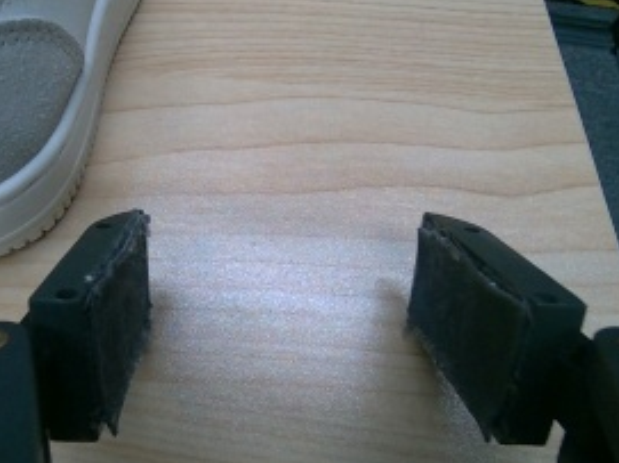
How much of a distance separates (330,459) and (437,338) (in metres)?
0.031

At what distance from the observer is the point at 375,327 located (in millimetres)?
108

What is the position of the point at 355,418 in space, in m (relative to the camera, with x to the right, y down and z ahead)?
(0.009, 0.037, 0.098)

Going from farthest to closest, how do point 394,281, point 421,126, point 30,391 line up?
point 421,126
point 394,281
point 30,391

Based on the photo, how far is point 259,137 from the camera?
129 millimetres

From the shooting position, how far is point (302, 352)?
10.3 centimetres

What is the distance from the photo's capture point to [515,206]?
0.421 ft

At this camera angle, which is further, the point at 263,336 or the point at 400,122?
the point at 400,122

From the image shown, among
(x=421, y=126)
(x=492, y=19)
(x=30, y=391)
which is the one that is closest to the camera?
(x=30, y=391)

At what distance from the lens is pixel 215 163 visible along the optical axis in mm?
123

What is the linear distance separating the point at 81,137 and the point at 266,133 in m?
0.047

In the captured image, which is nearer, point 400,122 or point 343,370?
point 343,370

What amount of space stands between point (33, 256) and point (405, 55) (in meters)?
0.116

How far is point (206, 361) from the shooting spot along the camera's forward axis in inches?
3.91

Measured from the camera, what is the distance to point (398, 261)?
0.117m

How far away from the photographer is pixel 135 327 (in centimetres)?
8.0

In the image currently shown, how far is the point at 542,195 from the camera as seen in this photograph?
0.131 metres

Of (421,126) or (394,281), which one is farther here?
(421,126)

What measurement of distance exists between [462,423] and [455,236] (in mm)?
39

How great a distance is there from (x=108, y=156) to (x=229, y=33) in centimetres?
5.5

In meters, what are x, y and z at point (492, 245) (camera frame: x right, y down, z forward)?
(0.029, 0.002, 0.086)

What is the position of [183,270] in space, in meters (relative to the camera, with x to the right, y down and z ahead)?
(-0.028, 0.009, 0.108)
